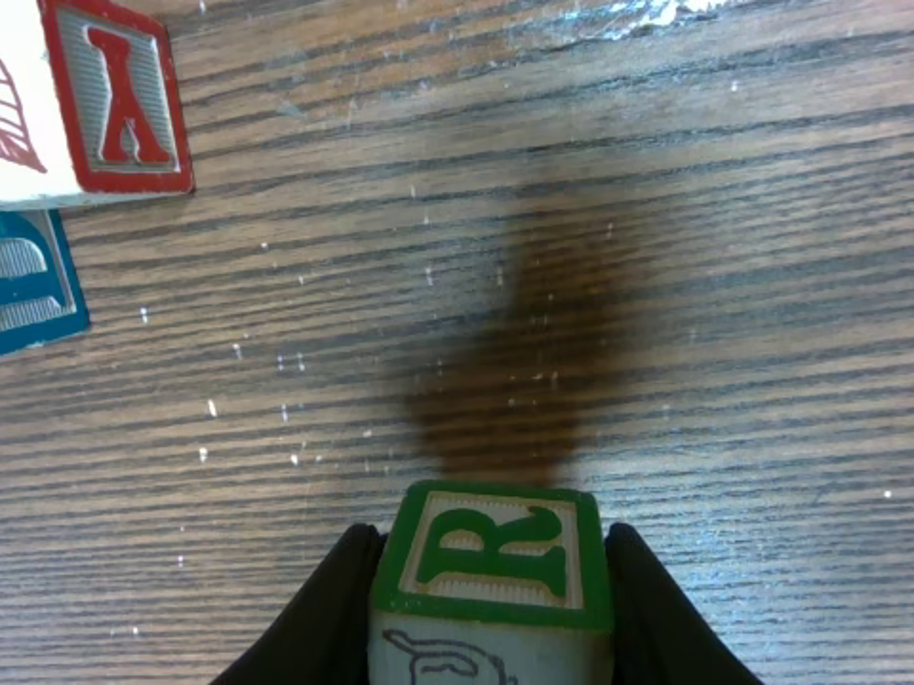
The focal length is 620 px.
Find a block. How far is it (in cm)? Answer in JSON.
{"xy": [492, 602], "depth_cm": 7.4}
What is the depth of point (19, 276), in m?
0.11
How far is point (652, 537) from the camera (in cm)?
11.8
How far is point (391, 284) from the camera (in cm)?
11.4
